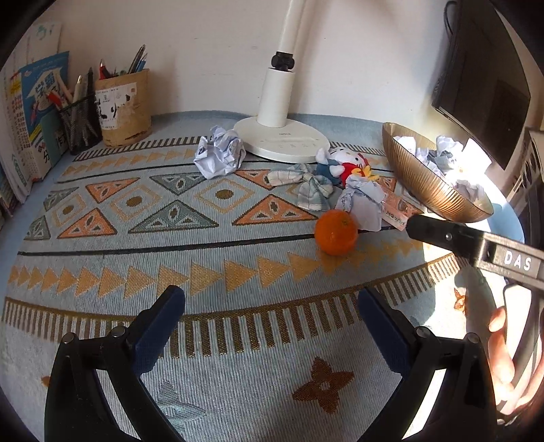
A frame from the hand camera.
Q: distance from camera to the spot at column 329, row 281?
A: Approximately 0.164 metres.
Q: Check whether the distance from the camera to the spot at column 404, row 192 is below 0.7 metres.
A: Yep.
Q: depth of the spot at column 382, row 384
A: Approximately 0.106 metres.
